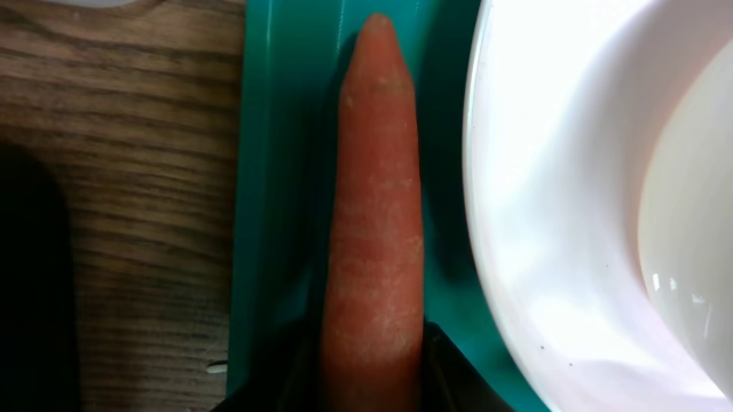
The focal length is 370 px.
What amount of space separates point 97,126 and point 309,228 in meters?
0.05

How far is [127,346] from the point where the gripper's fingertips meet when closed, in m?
0.06

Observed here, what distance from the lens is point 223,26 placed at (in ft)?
0.27

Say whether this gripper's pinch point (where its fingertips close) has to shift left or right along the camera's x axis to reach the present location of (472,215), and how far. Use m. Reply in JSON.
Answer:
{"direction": "right", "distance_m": 0.021}

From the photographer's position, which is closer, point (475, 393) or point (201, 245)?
point (475, 393)

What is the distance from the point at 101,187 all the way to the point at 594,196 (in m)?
0.12

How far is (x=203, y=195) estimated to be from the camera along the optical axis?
9.0cm

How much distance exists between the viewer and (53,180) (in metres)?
0.09

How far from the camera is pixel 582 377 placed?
9.1 cm

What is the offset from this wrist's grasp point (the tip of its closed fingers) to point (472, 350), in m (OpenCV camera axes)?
(0.030, 0.006, 0.007)

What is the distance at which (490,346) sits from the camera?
0.10 metres

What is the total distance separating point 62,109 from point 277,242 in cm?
5.8

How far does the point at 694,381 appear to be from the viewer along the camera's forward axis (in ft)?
0.33

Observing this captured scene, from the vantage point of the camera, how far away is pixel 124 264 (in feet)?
0.30

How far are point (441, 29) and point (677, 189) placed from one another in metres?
0.07

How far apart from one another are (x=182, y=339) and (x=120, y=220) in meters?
0.04

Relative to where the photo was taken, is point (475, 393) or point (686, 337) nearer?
point (475, 393)

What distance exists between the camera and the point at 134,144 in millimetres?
86

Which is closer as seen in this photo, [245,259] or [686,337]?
[245,259]

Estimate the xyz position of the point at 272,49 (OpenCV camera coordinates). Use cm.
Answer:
(-1.8, -2.9, 6.8)

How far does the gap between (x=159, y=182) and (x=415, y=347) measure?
0.229ft

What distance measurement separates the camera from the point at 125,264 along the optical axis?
0.303 feet

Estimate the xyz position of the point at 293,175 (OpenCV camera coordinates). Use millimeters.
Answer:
(-16, -7, 79)

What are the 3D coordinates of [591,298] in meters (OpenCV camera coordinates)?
(0.057, 0.023, 0.094)
